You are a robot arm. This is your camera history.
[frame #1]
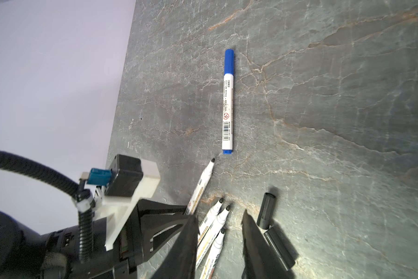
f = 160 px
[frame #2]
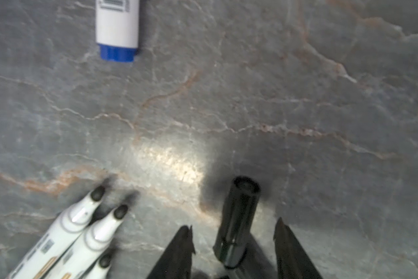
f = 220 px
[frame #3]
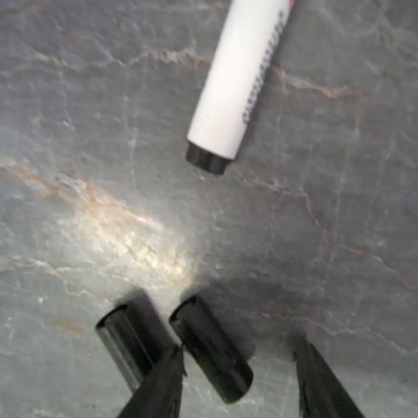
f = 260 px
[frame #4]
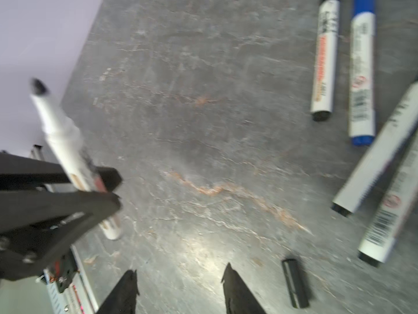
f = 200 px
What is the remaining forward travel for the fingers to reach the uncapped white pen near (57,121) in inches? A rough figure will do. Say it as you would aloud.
One inch
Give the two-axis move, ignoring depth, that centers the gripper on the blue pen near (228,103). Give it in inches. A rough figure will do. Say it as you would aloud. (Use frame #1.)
Right one inch and up one inch
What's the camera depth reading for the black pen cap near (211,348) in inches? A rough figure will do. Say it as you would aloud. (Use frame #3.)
Four inches
